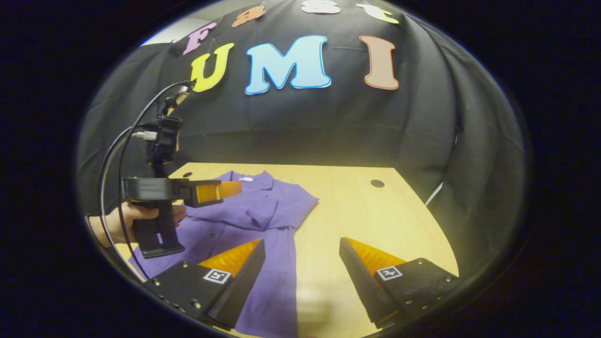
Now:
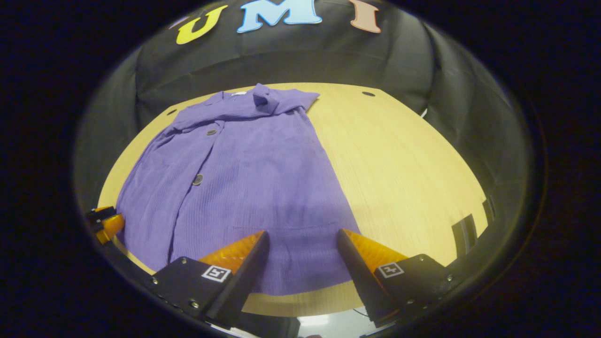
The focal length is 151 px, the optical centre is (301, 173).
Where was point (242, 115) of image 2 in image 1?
[238, 225]
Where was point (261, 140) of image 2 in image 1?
hidden
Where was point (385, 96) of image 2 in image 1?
[396, 182]
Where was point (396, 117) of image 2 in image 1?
[397, 222]
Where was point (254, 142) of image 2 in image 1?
hidden
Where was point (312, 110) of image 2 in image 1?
[304, 224]
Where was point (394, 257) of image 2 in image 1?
on the gripper
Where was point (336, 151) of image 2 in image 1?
[306, 282]
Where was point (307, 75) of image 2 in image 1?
[317, 157]
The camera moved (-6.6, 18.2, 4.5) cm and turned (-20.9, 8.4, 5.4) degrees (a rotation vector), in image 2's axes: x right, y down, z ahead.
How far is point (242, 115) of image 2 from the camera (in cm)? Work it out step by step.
In image 1: (238, 225)
Lens distortion: too large to triangulate
Depth ≈ 29.2 cm
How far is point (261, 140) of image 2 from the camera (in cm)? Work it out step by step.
In image 1: hidden, so can't triangulate
Depth ≈ 24.7 cm
